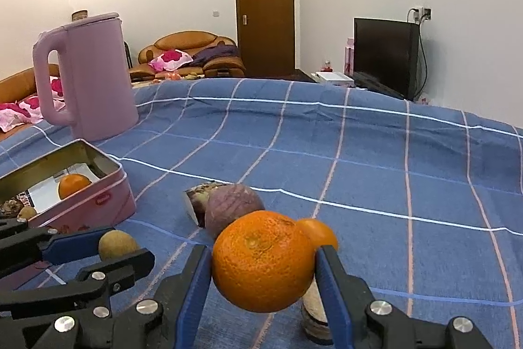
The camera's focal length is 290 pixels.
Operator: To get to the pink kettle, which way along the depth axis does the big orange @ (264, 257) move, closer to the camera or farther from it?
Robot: Farther
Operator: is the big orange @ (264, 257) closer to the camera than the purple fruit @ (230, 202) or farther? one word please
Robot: Closer
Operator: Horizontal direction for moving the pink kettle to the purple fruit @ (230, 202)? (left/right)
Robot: Right
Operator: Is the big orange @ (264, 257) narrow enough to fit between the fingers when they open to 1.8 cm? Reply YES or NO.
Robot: NO
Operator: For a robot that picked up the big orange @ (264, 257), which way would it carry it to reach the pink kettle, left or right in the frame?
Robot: Left
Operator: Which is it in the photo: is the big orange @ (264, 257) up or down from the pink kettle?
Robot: Down
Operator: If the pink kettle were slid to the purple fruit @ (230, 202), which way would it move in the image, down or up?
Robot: Down
